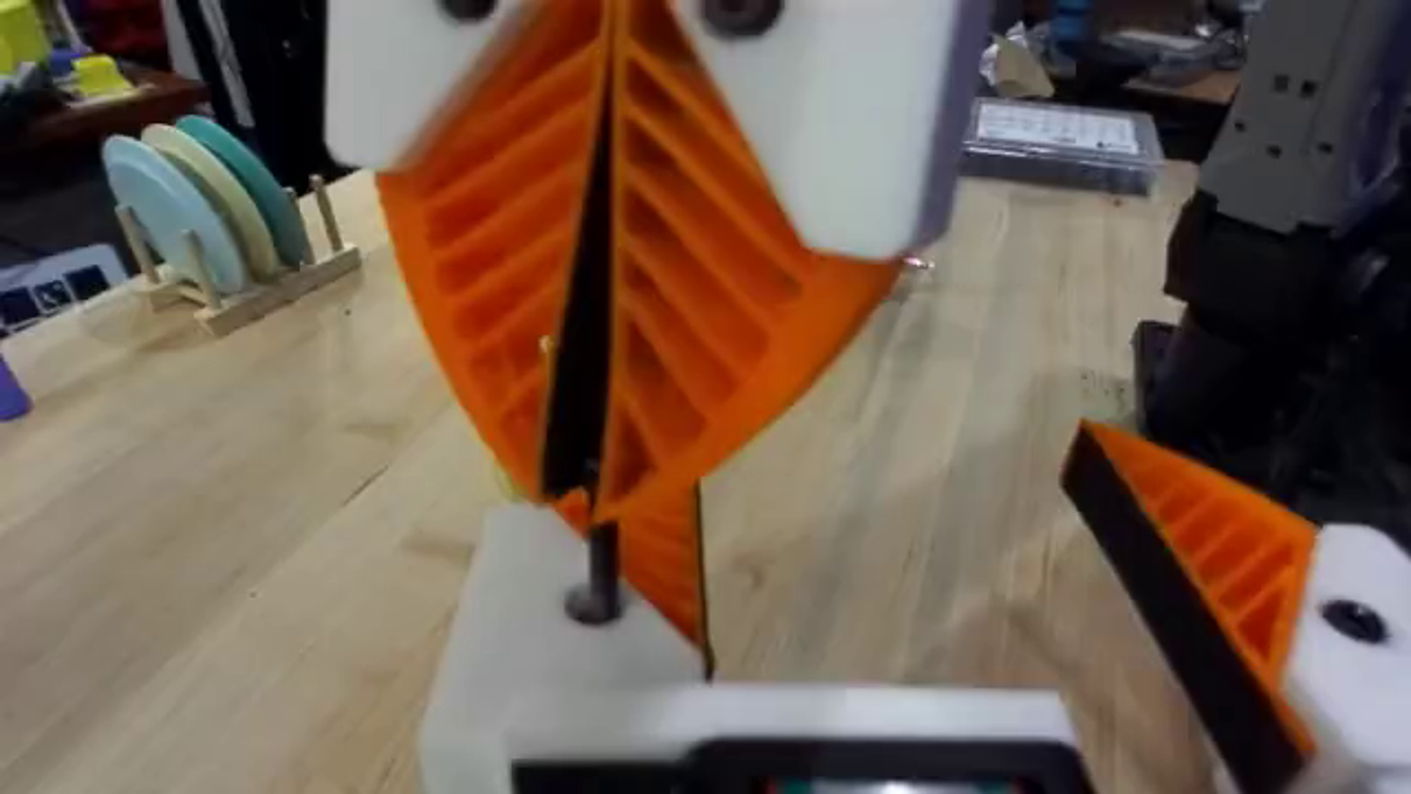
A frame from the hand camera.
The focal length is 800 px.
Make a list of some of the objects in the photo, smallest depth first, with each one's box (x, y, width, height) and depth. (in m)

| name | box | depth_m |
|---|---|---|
| light blue plate | [101, 137, 148, 159] | 0.505 |
| pale yellow plate | [141, 124, 143, 156] | 0.509 |
| light blue plate | [176, 115, 133, 152] | 0.546 |
| clear plastic box | [961, 97, 203, 97] | 0.798 |
| yellow object | [73, 55, 59, 42] | 1.331 |

